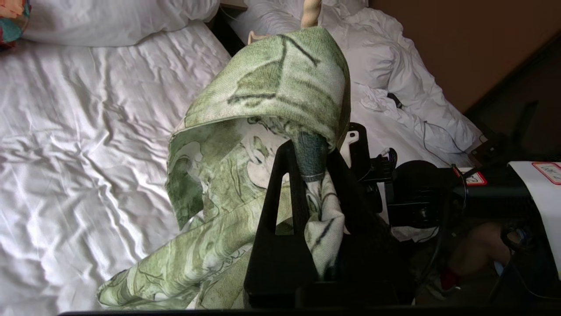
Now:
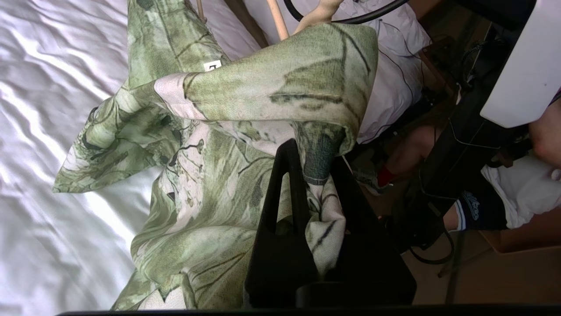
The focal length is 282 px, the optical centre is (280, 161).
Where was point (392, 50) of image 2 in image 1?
[441, 148]
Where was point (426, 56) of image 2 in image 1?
[476, 158]
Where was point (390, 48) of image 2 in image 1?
[438, 146]
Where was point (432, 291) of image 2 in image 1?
out of view
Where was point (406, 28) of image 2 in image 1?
[452, 128]
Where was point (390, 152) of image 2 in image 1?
[451, 250]
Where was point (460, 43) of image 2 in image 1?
[513, 141]
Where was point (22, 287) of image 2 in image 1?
out of view
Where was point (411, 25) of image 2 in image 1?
[458, 124]
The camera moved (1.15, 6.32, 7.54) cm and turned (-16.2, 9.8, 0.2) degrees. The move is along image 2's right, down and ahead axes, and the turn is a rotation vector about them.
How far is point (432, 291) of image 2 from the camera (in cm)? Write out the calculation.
Match in image 1: out of view, so can't triangulate
Depth by eye ~ 156.3 cm
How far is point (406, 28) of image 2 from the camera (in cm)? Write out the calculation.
Match in image 1: (452, 128)
Lens distortion: small
Corrected for the turn = (452, 128) rotated by (16.2, -9.8, -0.2) degrees = (401, 48)
Shift in y = 48 - 28 = 20 px
Pixels from centre = 48 - 161 = -113 px
Depth = (focal length * move down - pixels from centre * move ahead) / shift = (282 * 6.32 - (-113) * 7.54) / 20 = (1782.24 - (-852.02)) / 20 = 2634.26 / 20 = 131.7 cm
